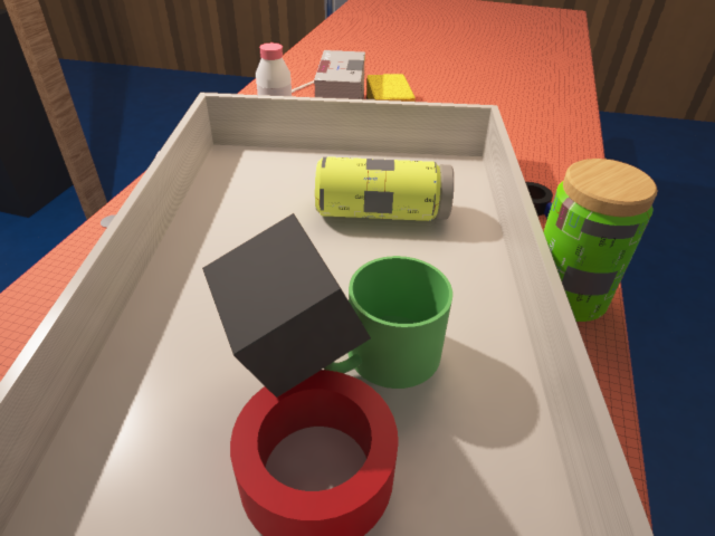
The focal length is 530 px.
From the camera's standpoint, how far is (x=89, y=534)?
13.66 inches

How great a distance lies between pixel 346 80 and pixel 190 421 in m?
0.533

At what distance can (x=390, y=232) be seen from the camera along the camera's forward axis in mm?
605

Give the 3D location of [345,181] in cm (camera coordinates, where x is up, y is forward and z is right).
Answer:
(9.5, 57.9, -1.3)

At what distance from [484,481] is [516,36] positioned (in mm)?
1071

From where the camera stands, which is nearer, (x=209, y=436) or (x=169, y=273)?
(x=209, y=436)

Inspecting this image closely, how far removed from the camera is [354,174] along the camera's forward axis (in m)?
0.580

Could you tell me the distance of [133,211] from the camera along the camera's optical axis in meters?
0.513

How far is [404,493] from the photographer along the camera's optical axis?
373 mm

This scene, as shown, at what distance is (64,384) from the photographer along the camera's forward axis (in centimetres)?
40.9

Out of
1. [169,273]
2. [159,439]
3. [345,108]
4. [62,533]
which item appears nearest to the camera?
[62,533]

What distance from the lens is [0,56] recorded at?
6.133 ft

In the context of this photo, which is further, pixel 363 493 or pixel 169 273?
pixel 169 273

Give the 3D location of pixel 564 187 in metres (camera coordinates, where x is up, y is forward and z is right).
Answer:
(0.069, 0.452, 0.177)

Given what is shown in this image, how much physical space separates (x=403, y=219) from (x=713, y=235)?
81.94 inches

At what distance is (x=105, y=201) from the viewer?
7.045 feet

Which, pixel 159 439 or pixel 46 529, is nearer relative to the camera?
pixel 46 529

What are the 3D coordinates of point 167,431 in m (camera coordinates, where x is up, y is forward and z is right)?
(-0.126, 0.405, -0.146)

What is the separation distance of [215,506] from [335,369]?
0.128m

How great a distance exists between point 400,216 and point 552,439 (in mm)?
289

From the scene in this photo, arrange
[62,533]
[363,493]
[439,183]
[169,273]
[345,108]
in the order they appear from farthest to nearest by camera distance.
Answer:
[345,108]
[439,183]
[169,273]
[62,533]
[363,493]

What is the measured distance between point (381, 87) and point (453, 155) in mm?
183

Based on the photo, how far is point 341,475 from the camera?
0.382m
